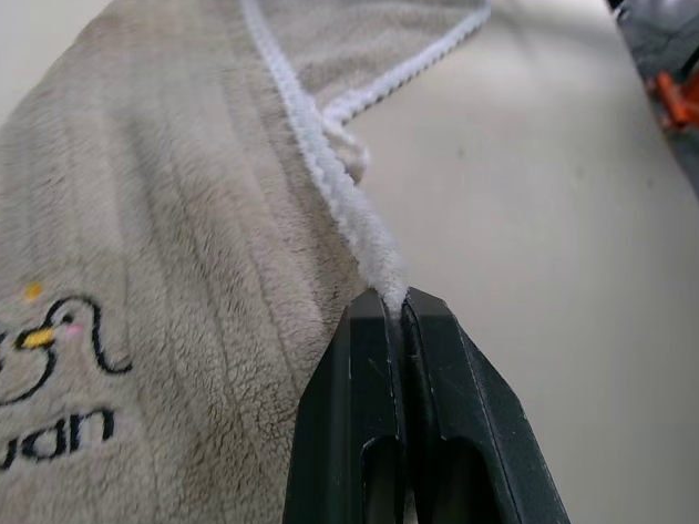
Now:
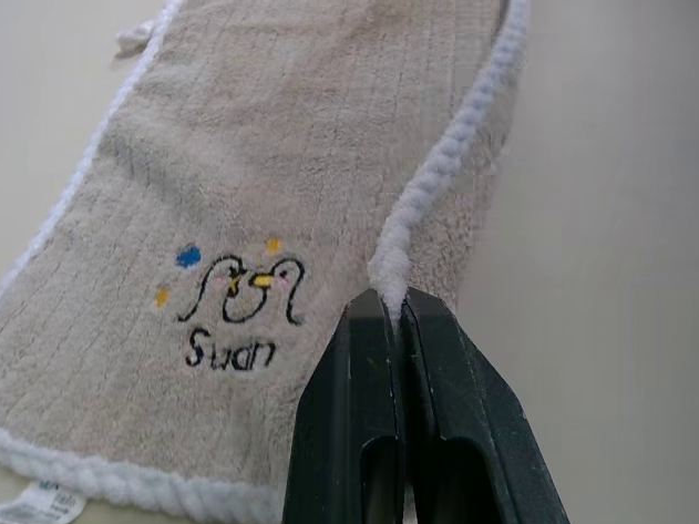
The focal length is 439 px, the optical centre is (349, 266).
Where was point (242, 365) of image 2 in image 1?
moved
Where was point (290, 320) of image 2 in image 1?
moved
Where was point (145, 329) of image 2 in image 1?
out of view
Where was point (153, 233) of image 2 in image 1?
out of view
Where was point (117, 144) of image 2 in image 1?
out of view
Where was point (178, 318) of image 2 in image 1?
out of view
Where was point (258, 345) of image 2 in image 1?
moved
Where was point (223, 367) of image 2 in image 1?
moved
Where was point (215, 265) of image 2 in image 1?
out of view
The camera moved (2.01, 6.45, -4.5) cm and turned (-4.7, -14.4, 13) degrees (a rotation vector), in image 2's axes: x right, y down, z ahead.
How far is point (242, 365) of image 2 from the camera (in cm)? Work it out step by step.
Match in image 1: it moved, so can't triangulate
Depth ≈ 11.9 cm
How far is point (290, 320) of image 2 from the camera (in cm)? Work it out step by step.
Match in image 1: it moved, so can't triangulate
Depth ≈ 12.1 cm
